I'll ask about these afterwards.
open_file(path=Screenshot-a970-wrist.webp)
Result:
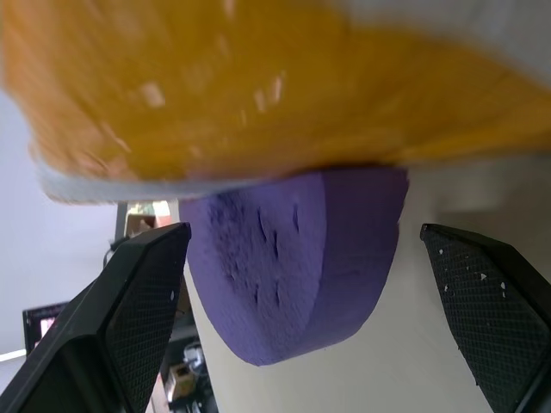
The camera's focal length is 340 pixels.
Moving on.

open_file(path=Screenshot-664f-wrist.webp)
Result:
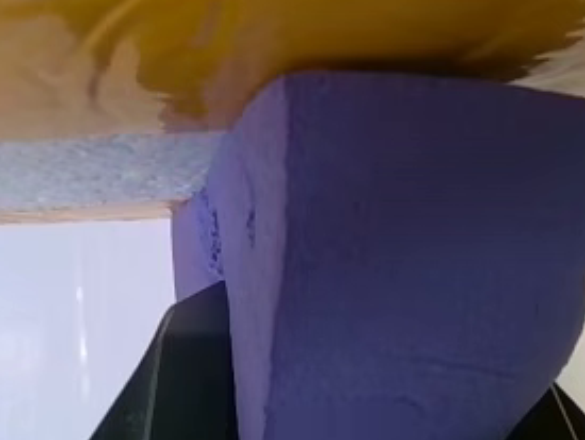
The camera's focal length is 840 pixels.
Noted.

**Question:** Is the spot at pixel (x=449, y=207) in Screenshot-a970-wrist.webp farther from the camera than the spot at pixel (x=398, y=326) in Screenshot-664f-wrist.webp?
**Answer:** yes

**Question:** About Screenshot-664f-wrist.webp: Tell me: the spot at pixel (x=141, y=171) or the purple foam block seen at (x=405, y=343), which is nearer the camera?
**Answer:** the purple foam block seen at (x=405, y=343)

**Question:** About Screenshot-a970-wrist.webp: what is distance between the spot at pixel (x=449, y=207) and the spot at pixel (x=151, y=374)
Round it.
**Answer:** about 3 inches

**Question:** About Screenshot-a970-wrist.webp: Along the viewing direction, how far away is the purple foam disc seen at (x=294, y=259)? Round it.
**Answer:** about 3 inches

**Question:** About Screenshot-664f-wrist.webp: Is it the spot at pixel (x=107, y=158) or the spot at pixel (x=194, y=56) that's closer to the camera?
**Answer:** the spot at pixel (x=194, y=56)

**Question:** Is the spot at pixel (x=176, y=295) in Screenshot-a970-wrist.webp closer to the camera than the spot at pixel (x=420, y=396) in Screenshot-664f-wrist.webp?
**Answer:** no

